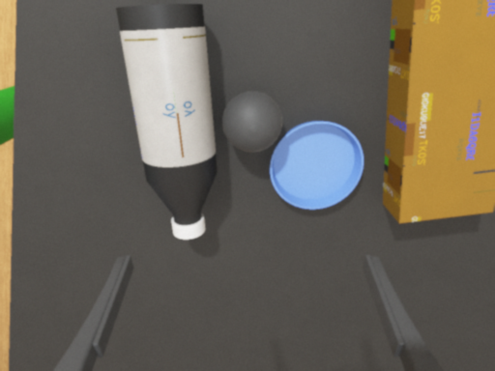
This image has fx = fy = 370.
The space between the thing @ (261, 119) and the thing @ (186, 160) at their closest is 0.8 cm.
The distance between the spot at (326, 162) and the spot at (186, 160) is 14.1 cm.
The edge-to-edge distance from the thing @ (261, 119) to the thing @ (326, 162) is 0.9 cm.
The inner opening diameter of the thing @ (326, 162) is 8.4 cm.
